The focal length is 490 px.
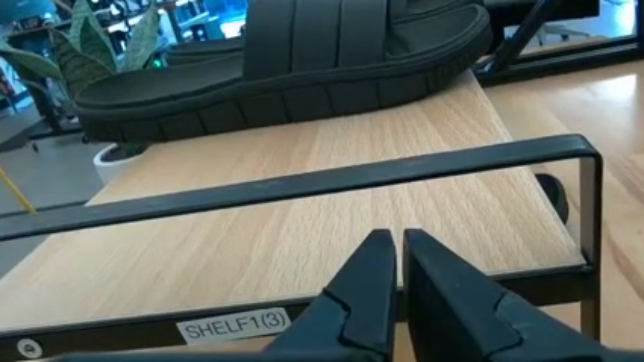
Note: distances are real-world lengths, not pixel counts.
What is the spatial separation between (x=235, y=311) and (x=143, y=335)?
30mm

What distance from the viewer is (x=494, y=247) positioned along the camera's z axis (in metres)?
0.14

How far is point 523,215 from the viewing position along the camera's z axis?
145 mm

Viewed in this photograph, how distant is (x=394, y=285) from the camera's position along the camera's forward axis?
0.08m

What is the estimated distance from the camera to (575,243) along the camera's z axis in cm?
13.0

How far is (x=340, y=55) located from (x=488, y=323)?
23.8 centimetres

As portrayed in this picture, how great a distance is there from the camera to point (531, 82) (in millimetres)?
696

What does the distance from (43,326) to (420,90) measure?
214 mm

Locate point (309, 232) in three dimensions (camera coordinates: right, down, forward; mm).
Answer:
(-4, 17, 163)

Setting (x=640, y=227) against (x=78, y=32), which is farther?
(x=78, y=32)

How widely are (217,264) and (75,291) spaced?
47mm

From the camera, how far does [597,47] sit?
71.6 centimetres

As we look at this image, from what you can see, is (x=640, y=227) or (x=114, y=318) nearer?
(x=114, y=318)

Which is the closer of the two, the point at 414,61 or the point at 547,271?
the point at 547,271

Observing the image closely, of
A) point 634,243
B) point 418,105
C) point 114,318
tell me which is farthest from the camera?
point 634,243

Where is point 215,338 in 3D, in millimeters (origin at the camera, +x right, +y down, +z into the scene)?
(-29, 44, 141)

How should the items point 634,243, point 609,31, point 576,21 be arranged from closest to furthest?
1. point 634,243
2. point 609,31
3. point 576,21

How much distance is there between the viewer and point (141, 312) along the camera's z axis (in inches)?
5.72

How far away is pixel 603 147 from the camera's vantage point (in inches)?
18.89

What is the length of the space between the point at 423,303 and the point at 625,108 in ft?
1.92

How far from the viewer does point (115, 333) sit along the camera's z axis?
0.14 m

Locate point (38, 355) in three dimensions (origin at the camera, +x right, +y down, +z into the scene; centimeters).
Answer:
(-8.5, 5.2, 15.4)
